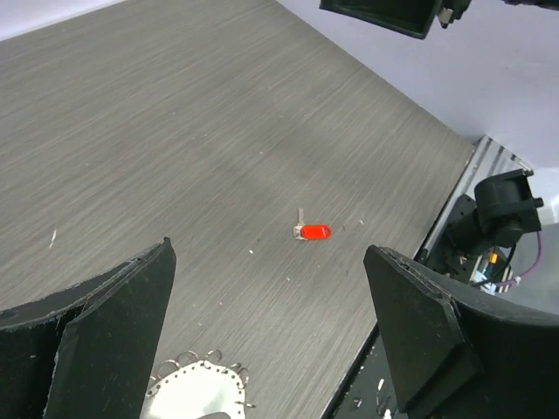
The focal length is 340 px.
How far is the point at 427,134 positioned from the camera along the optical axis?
69.6cm

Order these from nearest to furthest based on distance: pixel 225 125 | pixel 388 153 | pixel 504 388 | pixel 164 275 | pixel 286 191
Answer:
pixel 504 388
pixel 164 275
pixel 286 191
pixel 225 125
pixel 388 153

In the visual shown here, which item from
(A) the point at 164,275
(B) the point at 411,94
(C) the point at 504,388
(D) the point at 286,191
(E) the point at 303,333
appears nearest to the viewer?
(C) the point at 504,388

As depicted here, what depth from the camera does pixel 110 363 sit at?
89 millimetres

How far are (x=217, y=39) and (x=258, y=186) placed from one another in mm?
350

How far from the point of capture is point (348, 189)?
56.6cm

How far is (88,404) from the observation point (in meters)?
0.079

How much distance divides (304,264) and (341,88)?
1.334 feet

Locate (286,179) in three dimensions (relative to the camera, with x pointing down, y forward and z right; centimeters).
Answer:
(-5.0, 54.3, 0.9)

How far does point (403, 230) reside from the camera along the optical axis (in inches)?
21.71

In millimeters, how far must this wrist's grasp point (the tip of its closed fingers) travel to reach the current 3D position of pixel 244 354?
293

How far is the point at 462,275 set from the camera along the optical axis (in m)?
0.530

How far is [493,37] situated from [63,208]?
74.6cm

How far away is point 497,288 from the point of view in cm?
54.8

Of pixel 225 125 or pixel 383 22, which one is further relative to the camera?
pixel 225 125

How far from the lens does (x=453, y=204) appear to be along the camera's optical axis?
60.4 cm

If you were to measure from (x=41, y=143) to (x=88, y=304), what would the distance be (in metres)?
0.488

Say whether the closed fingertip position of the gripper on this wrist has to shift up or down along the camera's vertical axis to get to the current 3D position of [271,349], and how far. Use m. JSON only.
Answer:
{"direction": "down", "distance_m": 0.147}

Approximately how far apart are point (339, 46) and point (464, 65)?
269mm

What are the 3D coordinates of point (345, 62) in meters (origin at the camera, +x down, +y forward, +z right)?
(-0.329, 0.753, 0.144)

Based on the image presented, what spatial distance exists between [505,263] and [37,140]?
2.427ft

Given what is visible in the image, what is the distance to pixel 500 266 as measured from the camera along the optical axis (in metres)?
0.568

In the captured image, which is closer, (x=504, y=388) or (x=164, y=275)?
(x=504, y=388)

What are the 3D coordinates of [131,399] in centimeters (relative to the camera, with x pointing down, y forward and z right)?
(5.7, 10.2, -4.5)

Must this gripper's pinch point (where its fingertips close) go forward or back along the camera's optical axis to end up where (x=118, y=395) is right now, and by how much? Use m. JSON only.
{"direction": "back", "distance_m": 0.056}

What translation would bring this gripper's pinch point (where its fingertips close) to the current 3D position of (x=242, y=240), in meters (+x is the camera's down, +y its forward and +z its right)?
(0.022, 0.322, -0.049)

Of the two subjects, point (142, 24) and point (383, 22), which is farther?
point (142, 24)
